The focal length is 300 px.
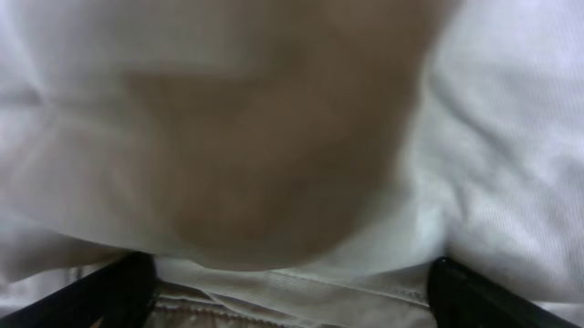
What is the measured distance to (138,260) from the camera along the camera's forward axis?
0.284 ft

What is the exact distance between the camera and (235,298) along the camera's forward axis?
3.73 inches

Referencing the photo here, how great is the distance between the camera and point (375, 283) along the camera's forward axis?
9.5 centimetres

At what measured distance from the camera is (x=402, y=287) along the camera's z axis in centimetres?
9.5

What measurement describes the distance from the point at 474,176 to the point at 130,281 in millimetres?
103

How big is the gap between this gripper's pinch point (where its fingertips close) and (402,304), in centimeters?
3.8

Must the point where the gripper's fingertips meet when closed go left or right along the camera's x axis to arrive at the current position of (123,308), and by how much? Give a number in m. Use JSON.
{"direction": "left", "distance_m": 0.045}

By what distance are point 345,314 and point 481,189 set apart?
2.22 inches

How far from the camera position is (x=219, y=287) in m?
0.095

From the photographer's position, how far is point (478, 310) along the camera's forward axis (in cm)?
7.0

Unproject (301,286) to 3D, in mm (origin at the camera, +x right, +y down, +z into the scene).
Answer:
(3, 39, 95)

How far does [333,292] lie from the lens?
0.095m

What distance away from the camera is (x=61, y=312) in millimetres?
59

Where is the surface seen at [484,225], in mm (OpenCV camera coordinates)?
(56, 18, 86)

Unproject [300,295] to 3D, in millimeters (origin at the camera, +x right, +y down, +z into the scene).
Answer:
(2, 42, 95)

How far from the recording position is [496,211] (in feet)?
0.280

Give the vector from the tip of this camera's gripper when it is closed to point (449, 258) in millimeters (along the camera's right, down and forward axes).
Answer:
(50, -4, -3)

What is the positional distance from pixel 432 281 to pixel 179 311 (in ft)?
0.273
